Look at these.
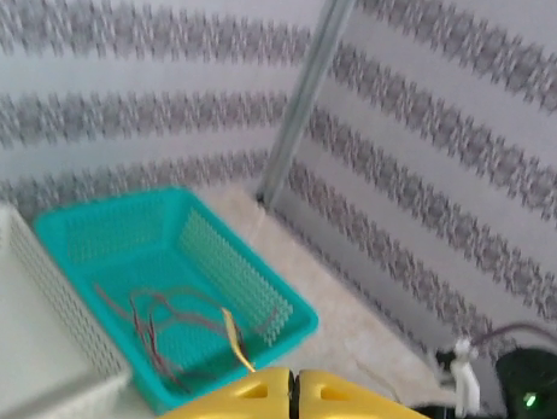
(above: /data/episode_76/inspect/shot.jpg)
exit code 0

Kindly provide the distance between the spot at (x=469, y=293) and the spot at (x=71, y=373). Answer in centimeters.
63.6 cm.
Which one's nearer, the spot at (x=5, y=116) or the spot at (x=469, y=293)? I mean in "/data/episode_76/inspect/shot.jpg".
The spot at (x=5, y=116).
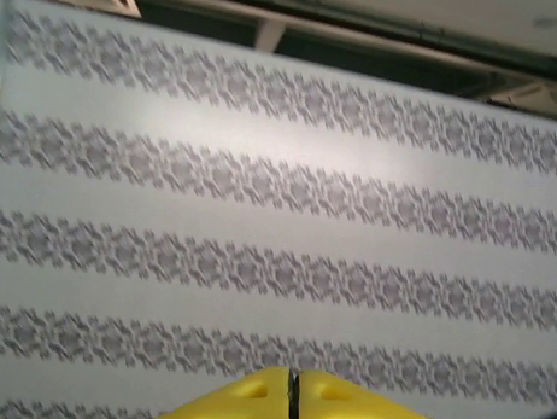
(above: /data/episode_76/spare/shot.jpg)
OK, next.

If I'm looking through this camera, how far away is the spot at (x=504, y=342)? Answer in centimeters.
80.3 cm.
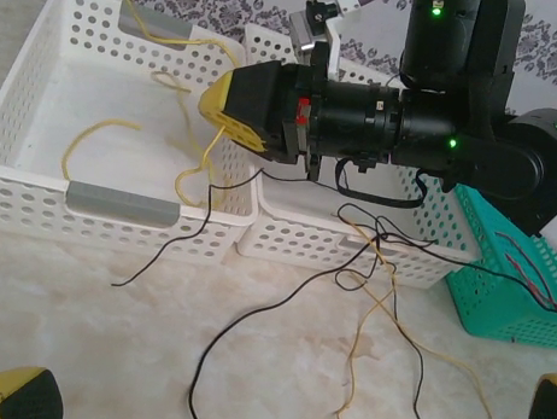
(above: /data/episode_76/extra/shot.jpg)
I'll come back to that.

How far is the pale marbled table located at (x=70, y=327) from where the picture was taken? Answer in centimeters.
35.2 cm.
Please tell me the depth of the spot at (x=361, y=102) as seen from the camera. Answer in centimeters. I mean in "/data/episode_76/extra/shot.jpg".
32.9 cm.
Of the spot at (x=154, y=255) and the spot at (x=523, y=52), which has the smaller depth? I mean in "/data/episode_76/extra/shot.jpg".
The spot at (x=154, y=255).
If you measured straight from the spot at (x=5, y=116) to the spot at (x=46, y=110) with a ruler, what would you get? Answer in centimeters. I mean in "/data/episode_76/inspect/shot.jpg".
5.2 cm.
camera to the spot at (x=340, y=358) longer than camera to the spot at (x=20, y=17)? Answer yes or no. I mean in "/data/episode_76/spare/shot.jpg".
Yes.
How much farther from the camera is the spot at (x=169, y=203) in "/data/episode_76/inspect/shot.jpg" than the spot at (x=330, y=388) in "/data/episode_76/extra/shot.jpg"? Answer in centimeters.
40.0 cm.
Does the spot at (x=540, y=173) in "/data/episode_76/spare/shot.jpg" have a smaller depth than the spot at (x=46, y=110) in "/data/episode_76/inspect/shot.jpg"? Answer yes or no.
No.
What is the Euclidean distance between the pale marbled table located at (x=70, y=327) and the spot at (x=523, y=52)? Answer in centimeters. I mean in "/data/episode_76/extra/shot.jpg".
70.7 cm.
